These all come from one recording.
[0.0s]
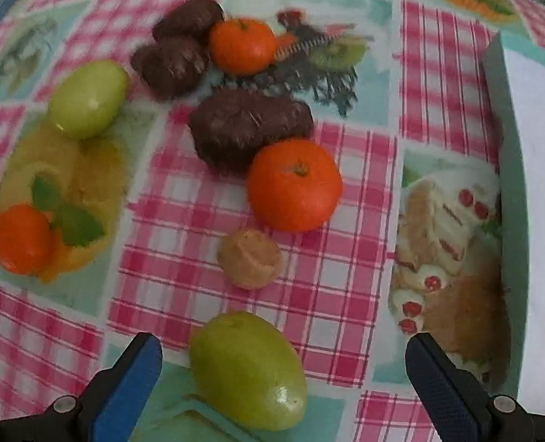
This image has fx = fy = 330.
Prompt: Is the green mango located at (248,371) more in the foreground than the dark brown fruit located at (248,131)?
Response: yes

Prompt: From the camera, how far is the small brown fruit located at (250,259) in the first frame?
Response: Looks like 4.8 in.

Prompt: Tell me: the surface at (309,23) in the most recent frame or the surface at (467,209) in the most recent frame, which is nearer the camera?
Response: Going with the surface at (467,209) in the most recent frame.

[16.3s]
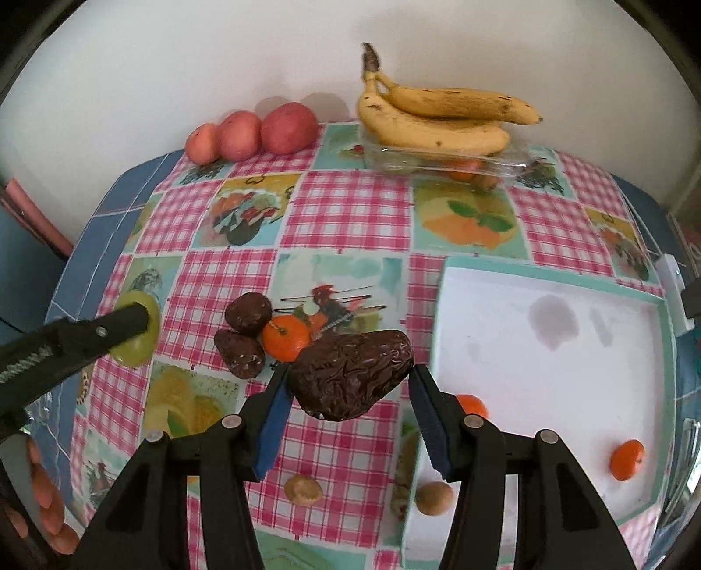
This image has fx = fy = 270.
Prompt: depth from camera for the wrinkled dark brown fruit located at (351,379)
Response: 4.1 in or so.

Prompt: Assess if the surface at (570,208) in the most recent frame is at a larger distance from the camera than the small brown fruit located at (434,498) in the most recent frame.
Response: yes

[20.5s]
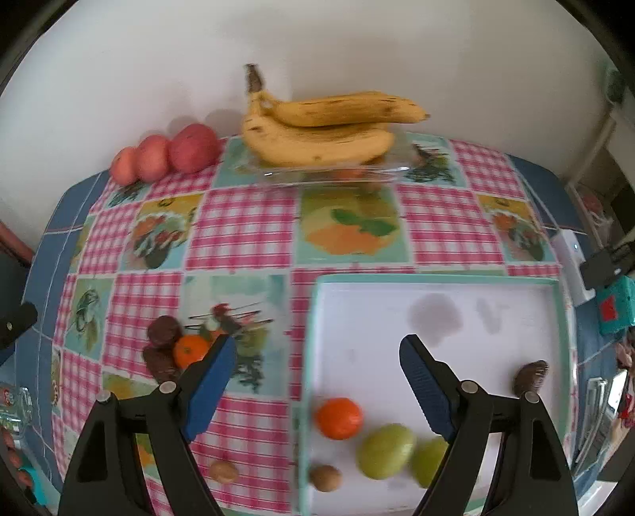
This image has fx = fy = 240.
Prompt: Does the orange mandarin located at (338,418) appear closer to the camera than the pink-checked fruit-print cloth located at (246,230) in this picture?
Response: yes

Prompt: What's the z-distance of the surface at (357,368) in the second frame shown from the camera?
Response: Roughly 4.1 in.

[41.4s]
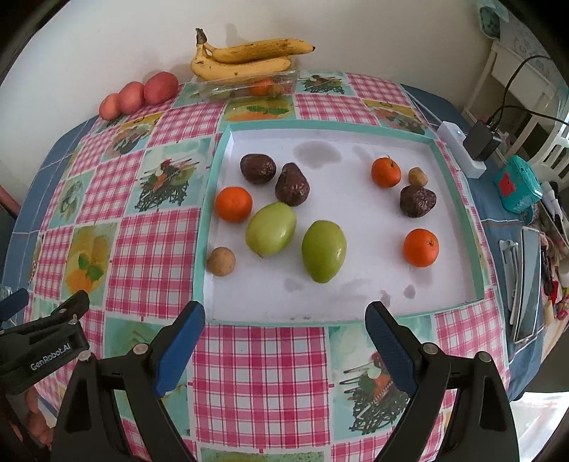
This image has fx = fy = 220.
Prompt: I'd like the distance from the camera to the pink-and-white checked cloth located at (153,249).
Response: Looks like 8.4 in.

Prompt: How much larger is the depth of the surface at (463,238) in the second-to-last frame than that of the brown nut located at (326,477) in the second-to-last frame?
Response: Roughly 3.8 in.

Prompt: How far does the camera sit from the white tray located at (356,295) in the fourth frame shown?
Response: Around 7.5 in.

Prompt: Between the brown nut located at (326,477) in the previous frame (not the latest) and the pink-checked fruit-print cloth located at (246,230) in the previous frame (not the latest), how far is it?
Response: That's roughly 9.9 in.

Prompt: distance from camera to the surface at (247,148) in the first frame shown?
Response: It's about 5.2 in away.

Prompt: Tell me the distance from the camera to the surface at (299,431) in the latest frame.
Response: The surface at (299,431) in the latest frame sits about 5.5 in away.

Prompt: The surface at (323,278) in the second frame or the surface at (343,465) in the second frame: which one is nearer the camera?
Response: The surface at (343,465) in the second frame is nearer the lens.

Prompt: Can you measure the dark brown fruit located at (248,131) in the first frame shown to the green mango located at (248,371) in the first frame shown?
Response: Around 3.7 in, point to point.

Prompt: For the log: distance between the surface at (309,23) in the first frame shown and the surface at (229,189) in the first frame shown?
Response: Around 4.9 in, point to point.

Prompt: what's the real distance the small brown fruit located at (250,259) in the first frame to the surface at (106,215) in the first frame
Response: About 3.3 in.

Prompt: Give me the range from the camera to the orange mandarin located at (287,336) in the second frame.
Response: I'd say 7.5 in.

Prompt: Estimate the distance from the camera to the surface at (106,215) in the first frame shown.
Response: About 6.0 in.

